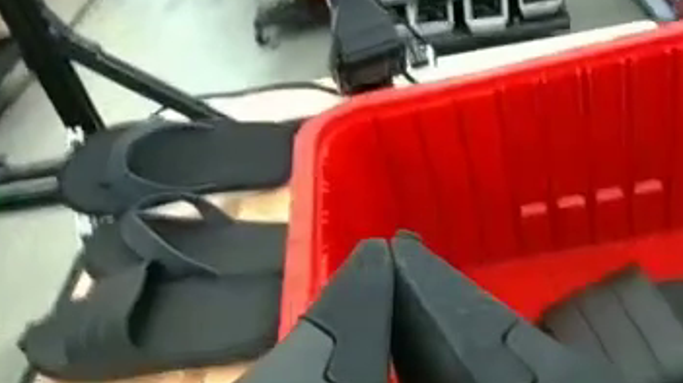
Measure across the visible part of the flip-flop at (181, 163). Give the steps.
Real span ≈ 8.6 cm
Endpoints: (174, 120), (186, 191)
Span in pixels = √((186 − 174)² + (191 − 120)²) = 72 px
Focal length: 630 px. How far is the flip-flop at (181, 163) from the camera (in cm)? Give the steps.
Depth = focal length × real span / span in pixels = 630 × 8.6 / 72 = 75.2 cm
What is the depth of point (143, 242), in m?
0.66
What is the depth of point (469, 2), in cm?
228.9
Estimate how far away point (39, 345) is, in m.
0.60
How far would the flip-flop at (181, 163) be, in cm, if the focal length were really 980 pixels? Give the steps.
Depth = focal length × real span / span in pixels = 980 × 8.6 / 72 = 117.1 cm
